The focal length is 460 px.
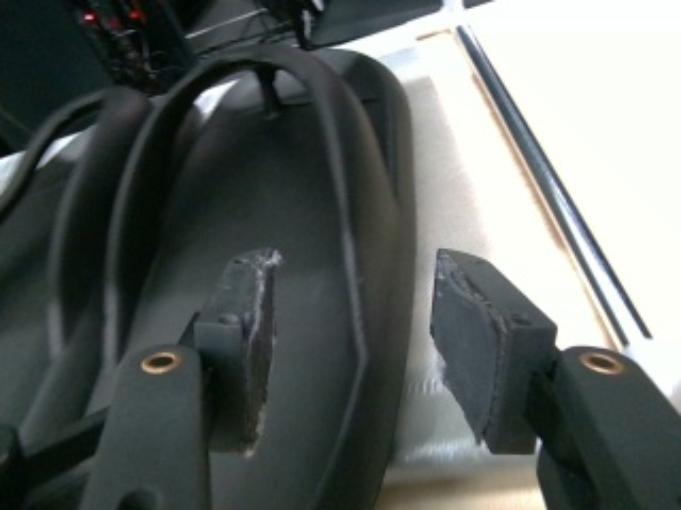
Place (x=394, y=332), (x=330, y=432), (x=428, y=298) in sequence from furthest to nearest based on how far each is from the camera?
(x=428, y=298) > (x=394, y=332) > (x=330, y=432)

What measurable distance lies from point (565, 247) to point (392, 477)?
9.9 cm

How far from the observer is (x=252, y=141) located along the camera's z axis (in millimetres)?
220

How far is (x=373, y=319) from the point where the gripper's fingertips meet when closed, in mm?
14

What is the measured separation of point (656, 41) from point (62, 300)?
11.11 inches

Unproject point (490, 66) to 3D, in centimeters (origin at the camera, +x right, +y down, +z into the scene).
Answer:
(7.9, -10.0, 24.9)

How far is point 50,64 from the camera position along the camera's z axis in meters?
1.40

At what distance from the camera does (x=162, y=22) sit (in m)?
1.73

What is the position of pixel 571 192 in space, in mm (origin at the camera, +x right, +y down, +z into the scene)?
(89, -24, 183)

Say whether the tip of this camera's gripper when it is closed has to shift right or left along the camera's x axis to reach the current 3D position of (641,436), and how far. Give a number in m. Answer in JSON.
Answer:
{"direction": "right", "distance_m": 0.033}

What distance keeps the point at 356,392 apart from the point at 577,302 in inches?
3.31

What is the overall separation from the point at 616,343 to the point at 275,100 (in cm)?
17.8

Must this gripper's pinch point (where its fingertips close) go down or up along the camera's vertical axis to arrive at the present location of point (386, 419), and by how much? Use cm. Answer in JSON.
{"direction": "down", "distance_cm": 3.2}

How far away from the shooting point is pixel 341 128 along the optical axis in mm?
155

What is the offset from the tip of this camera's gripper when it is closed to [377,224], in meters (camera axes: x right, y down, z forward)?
(0.009, -0.018, 0.026)

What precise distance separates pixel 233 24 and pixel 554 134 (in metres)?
2.12

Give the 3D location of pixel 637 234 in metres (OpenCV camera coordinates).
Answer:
(0.102, -0.007, 0.164)

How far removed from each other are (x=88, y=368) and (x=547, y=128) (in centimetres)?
20.7

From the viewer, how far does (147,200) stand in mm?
183

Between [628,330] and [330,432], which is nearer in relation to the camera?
[330,432]

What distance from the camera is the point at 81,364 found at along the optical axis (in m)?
0.14

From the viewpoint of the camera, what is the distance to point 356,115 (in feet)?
0.53

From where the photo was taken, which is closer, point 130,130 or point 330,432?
point 330,432

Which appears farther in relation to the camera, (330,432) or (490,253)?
(490,253)

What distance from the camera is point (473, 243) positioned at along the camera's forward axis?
0.578 ft

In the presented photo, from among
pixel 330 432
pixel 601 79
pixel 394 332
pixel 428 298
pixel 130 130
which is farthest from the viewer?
pixel 601 79

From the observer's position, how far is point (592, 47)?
241mm
